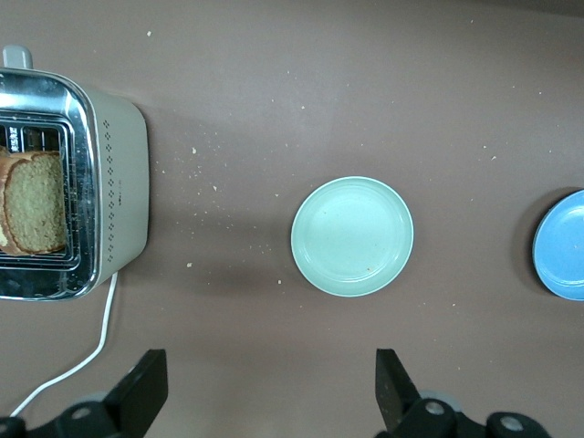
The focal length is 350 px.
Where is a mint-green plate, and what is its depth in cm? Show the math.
Location: (353, 225)
Opposite edges: (291, 236), (412, 236)
Apparent size = 412 - 291 = 121 px
True size ~ 19.8 cm
Depth = focal length * true size / apparent size = 350 * 19.8 / 121 = 57.3 cm
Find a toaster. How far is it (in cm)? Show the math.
Location: (96, 130)
Opposite edges: (74, 82), (74, 297)
Apparent size = 297 - 82 = 215 px
True size ~ 23.2 cm
Depth = focal length * true size / apparent size = 350 * 23.2 / 215 = 37.8 cm
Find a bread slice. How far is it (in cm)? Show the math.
Location: (33, 228)
Opposite edges: (33, 151), (33, 254)
Apparent size = 254 - 151 = 103 px
True size ~ 10.4 cm
Depth = focal length * true size / apparent size = 350 * 10.4 / 103 = 35.3 cm
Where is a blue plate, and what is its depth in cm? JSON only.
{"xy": [558, 244], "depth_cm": 60.4}
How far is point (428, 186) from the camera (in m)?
0.579
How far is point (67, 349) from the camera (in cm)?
59.4
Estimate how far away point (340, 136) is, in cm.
55.6
